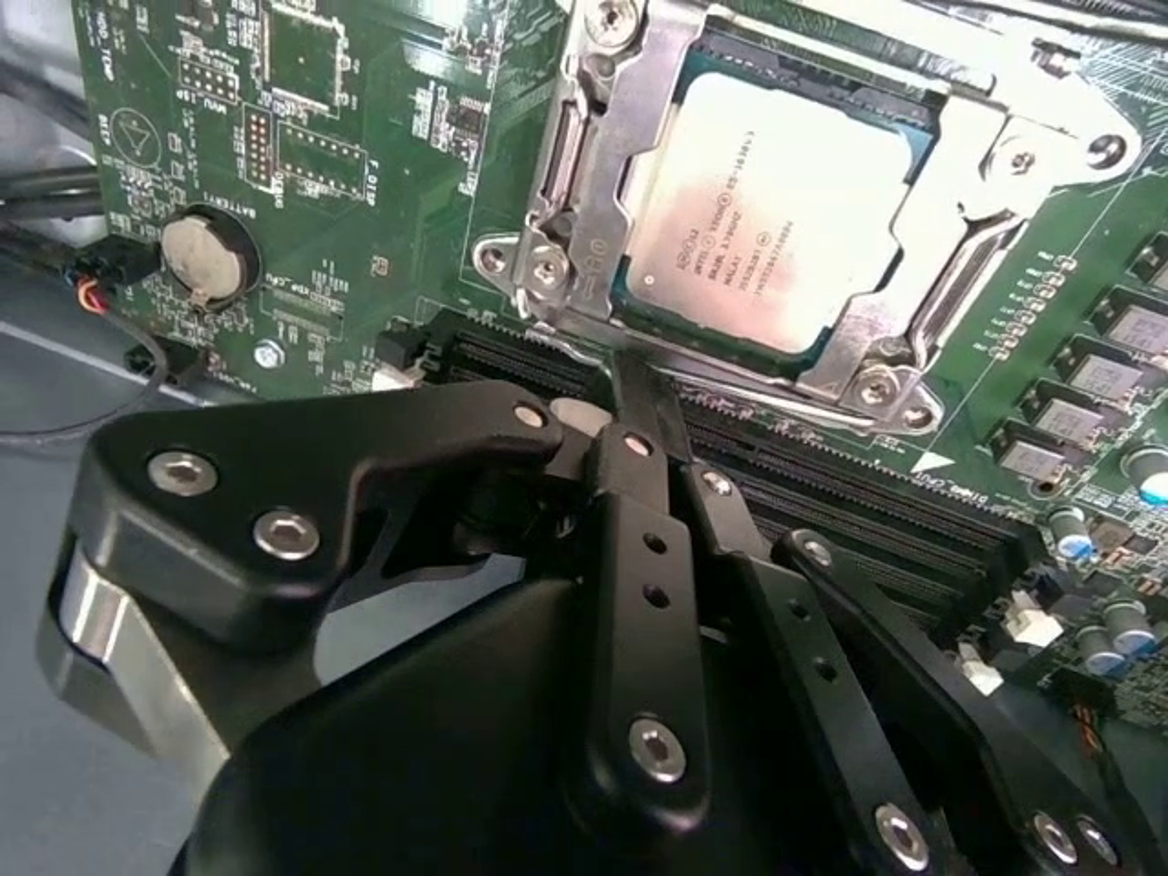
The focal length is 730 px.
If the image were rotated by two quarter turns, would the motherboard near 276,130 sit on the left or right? right
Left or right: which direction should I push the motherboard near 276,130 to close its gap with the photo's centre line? right
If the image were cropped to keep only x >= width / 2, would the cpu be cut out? no
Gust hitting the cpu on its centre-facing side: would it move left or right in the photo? right
